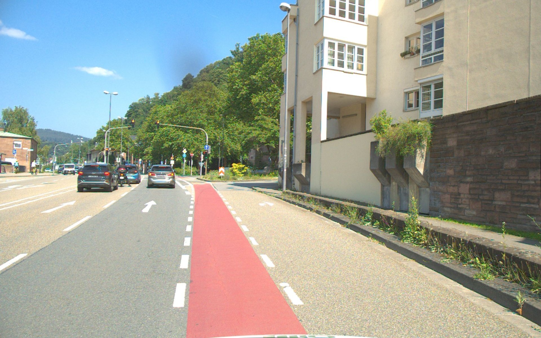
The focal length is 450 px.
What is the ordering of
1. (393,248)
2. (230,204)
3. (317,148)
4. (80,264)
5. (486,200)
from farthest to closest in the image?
(317,148) → (230,204) → (486,200) → (393,248) → (80,264)

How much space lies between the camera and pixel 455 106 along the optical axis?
19.9 m

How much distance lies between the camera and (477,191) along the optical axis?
12389 millimetres

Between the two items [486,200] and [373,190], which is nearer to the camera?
[486,200]

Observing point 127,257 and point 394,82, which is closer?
point 127,257

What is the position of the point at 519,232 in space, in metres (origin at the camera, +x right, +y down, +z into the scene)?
(5.47, 1.42, 10.19)

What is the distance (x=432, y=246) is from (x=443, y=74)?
13866 millimetres

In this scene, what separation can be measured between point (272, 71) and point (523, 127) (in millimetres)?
55335

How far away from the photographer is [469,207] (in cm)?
1272

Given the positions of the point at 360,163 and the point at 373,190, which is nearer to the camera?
the point at 373,190

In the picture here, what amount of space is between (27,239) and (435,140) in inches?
455

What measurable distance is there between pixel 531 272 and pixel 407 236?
3422mm

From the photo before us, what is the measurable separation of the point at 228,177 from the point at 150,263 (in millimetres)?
37091

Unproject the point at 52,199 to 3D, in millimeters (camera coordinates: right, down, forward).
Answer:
(-9934, 1416, 20315)

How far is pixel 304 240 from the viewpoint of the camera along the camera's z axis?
388 inches

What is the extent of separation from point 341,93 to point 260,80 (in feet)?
125

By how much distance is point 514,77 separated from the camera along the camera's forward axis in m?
17.4

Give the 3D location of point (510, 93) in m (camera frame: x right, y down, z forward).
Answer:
(9.10, -2.69, 17.54)

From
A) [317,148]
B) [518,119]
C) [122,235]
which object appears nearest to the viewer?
[122,235]

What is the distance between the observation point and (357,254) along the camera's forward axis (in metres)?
8.28

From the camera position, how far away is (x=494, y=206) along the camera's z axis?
11742mm

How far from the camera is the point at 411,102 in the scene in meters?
24.6

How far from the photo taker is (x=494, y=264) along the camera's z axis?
6.35m
